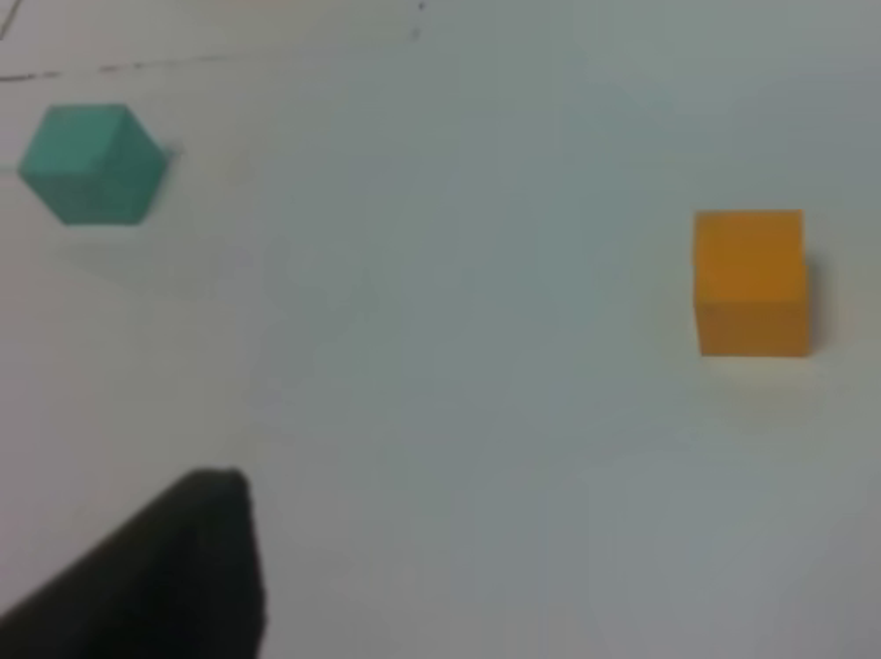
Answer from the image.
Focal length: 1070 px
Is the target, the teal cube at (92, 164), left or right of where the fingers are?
Left for the teal cube at (92, 164).
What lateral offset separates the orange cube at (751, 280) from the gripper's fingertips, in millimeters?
My estimate is 70 mm right.
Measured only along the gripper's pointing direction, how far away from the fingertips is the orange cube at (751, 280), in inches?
I'd say 9.5 in.
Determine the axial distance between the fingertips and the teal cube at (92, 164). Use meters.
It's 0.353 m.
